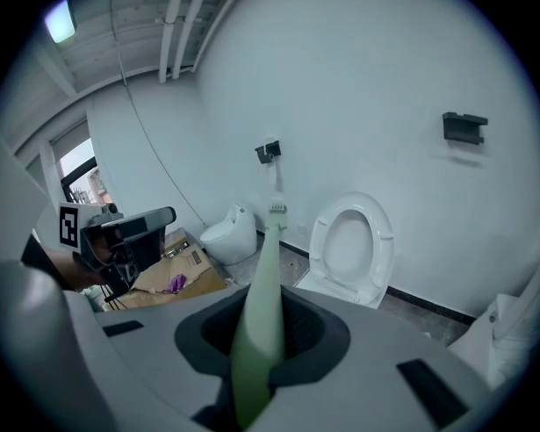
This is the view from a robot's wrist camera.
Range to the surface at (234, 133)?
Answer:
127 cm
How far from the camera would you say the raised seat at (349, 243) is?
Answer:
51 cm
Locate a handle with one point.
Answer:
(260, 301)
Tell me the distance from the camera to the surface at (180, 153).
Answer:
145 cm
